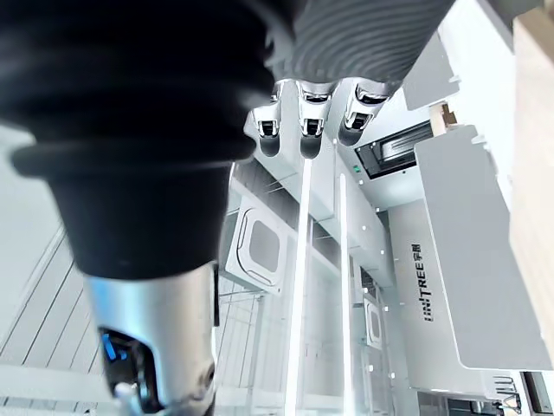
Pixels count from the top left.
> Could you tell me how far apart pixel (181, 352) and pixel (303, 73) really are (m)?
0.131 meters
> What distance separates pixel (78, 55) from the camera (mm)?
37 millimeters
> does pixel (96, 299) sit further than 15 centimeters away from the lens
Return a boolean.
False
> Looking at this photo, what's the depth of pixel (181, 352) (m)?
0.055 meters
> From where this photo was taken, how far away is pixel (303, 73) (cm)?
13.1 centimeters
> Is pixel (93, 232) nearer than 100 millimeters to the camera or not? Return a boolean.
True
